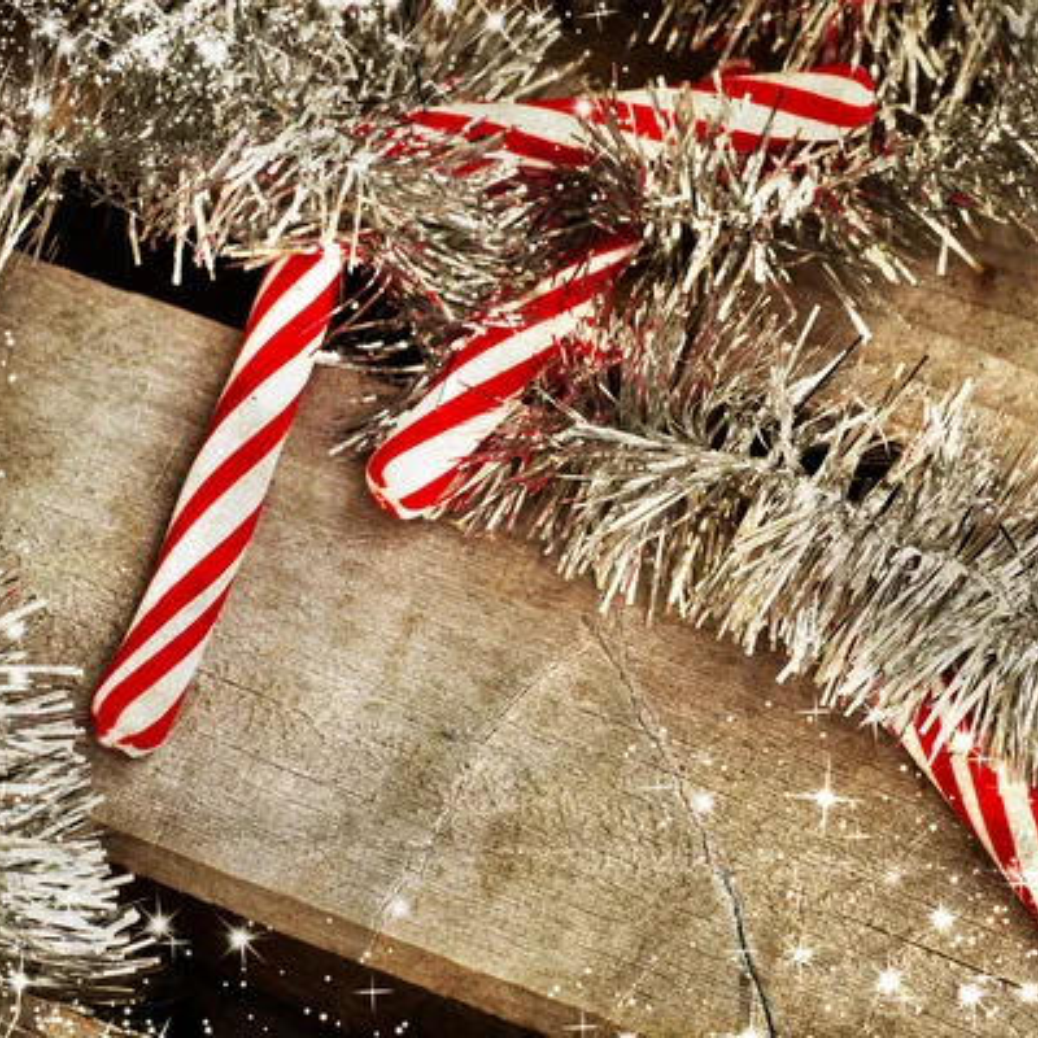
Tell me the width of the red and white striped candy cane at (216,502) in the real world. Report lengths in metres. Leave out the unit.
0.014
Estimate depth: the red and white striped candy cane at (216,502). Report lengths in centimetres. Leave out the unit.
37.2
